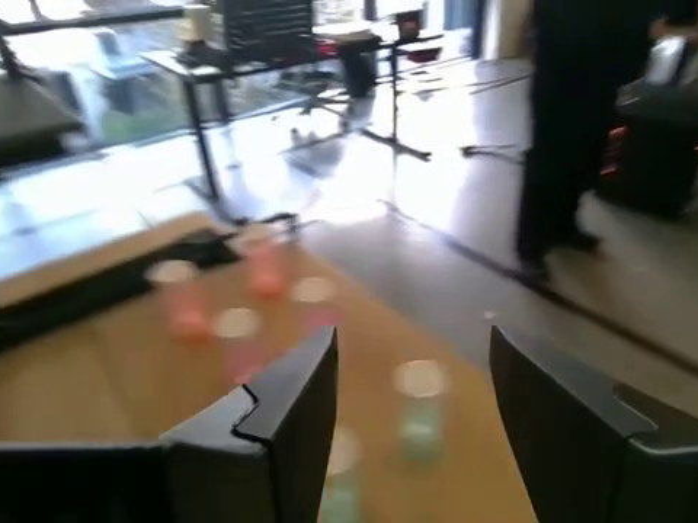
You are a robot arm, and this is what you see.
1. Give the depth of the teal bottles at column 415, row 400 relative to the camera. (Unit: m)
0.24 m.
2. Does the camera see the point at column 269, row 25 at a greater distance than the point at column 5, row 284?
Yes.
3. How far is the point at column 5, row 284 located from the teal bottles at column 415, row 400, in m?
0.72 m.
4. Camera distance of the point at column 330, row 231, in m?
2.47 m.
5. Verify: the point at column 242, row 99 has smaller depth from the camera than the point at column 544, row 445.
No.
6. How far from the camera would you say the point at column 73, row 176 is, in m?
3.30 m.
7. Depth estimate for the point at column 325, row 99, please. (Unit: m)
3.78 m.
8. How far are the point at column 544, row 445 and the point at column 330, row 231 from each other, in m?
2.40 m.
